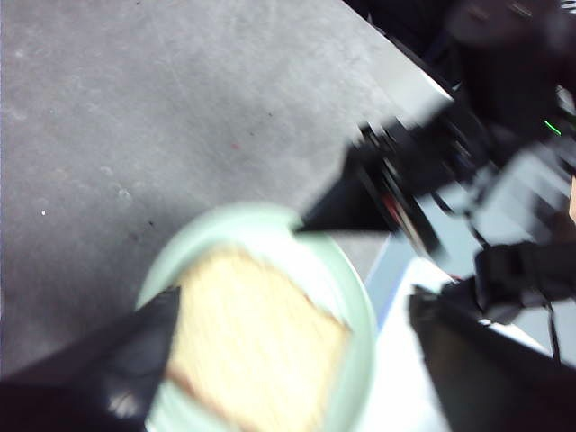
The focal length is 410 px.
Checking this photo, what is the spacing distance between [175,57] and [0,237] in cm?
32.9

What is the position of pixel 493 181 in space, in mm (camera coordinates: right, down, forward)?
(128, -23, 264)

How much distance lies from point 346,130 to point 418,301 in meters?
0.557

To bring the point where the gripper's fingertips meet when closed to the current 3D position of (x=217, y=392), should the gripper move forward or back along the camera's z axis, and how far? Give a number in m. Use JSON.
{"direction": "forward", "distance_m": 0.069}

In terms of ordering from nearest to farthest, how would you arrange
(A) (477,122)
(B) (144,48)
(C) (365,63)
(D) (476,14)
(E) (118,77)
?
1. (D) (476,14)
2. (A) (477,122)
3. (E) (118,77)
4. (B) (144,48)
5. (C) (365,63)

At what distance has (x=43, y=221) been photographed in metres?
0.403

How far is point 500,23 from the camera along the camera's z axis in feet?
0.693

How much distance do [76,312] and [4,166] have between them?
0.555 ft

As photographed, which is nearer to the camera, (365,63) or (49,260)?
(49,260)

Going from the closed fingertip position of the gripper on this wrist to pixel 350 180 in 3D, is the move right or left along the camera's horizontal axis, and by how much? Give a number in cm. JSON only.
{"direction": "right", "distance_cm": 3.5}

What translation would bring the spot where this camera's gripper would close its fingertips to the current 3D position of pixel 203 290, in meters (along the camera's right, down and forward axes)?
(-0.049, 0.013, 0.090)

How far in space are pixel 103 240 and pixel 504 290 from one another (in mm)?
446

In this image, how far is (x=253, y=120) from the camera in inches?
23.06

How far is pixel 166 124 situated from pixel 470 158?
0.389m

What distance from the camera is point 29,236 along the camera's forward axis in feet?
1.288

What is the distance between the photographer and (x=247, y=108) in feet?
1.941

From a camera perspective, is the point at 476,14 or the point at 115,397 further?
the point at 476,14

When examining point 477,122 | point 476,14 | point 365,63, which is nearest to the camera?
point 476,14

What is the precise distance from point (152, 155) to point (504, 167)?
1.252 feet

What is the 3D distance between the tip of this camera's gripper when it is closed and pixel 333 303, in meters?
0.171

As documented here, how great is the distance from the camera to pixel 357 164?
0.839 ft

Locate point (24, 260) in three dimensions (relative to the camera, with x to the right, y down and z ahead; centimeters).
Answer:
(-25.1, 4.1, 38.2)

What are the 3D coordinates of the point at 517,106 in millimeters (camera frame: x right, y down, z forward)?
(129, -63, 237)

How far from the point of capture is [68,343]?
367mm

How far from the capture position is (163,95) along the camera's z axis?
21.14 inches

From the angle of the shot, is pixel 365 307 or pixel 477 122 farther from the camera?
pixel 365 307

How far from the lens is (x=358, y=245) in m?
0.562
